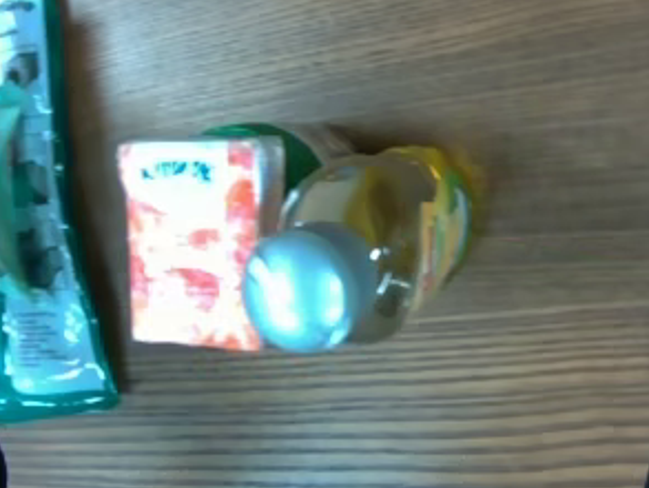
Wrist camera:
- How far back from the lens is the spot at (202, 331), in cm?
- 25 cm
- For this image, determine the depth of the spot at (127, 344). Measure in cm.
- 40 cm
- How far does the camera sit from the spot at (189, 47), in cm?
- 36 cm
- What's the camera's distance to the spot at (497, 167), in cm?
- 32 cm
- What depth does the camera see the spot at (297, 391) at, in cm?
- 37 cm
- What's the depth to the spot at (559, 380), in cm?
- 32 cm
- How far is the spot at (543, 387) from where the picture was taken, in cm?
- 33 cm
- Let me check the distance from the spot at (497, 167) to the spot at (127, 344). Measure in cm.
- 22 cm
